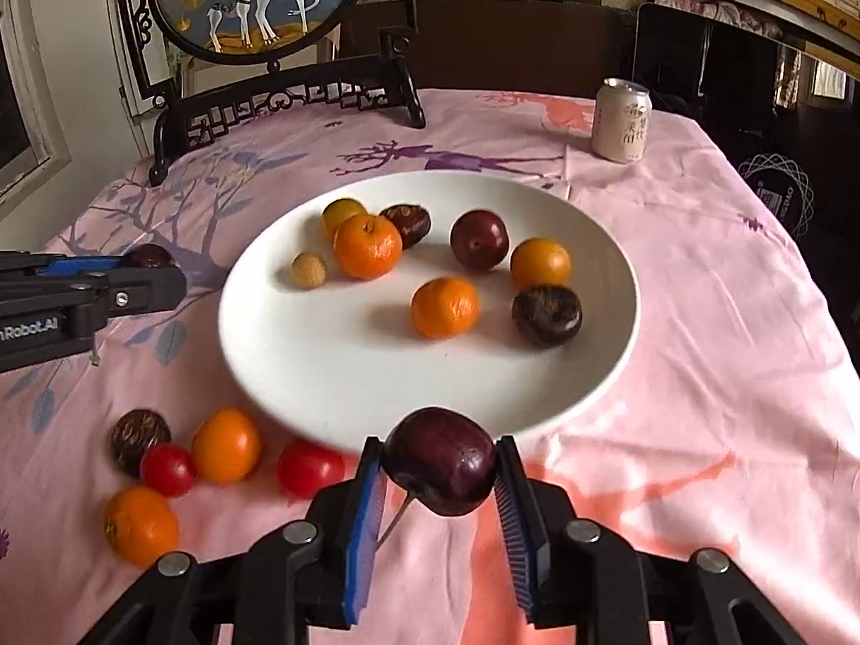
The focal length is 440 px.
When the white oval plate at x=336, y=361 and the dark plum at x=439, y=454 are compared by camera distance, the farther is the white oval plate.
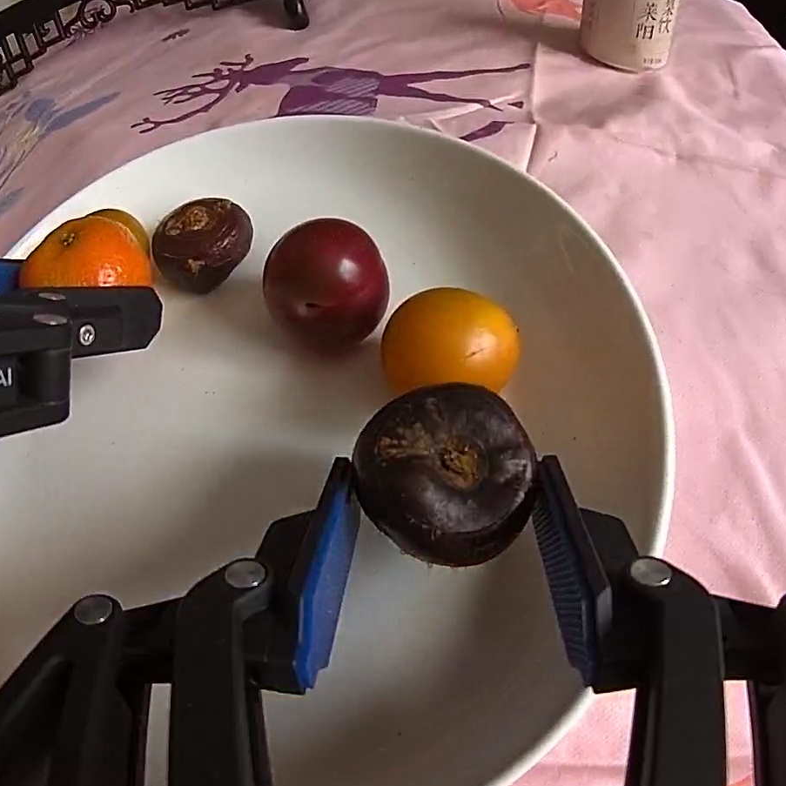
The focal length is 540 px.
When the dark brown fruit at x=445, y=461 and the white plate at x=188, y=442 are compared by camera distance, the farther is the white plate.
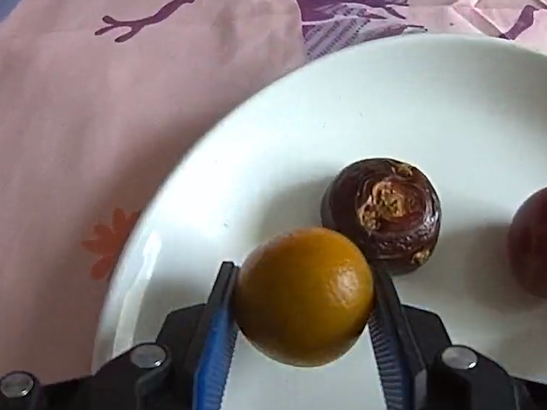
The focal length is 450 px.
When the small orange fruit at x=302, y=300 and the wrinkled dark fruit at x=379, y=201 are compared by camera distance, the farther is the wrinkled dark fruit.
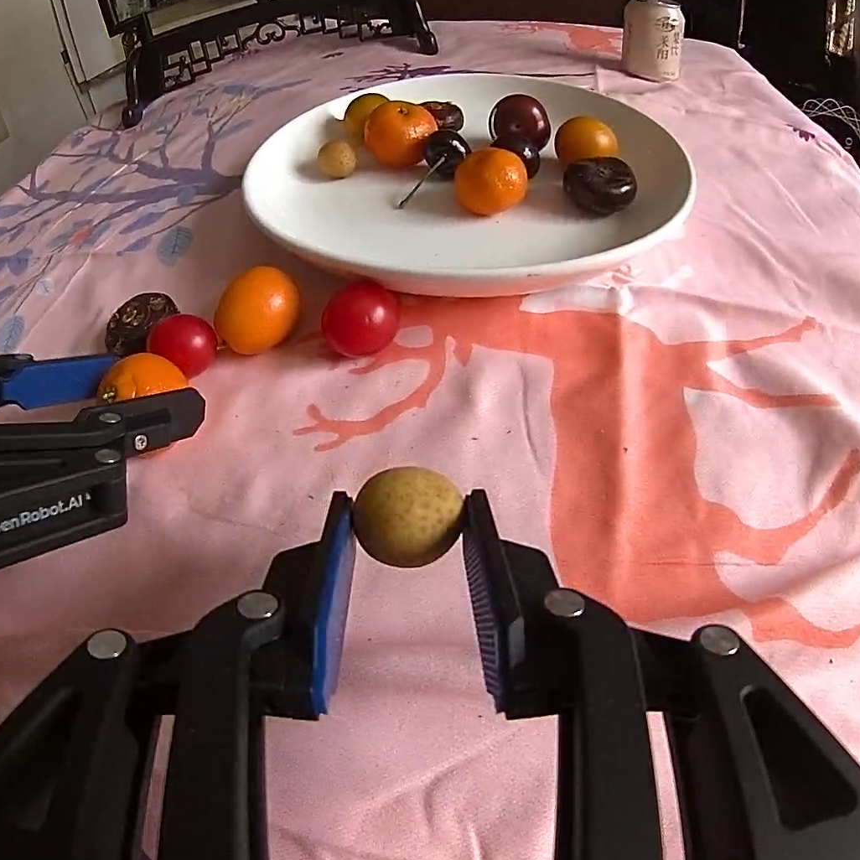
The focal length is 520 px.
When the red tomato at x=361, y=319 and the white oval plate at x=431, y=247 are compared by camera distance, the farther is the white oval plate.
